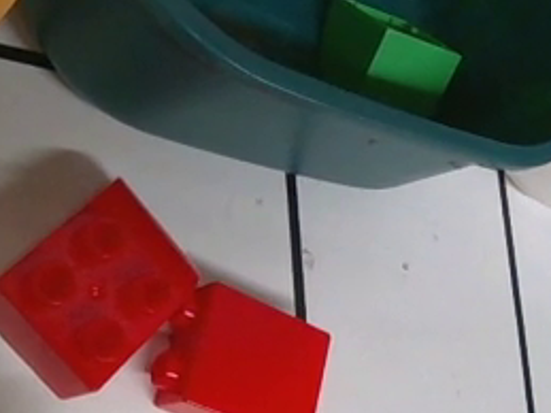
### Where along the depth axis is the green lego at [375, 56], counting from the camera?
Maybe 24.5 cm.

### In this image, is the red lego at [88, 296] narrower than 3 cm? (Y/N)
N.

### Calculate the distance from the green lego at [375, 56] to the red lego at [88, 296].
11.3 cm

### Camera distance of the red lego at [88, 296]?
Its depth is about 18.4 cm.

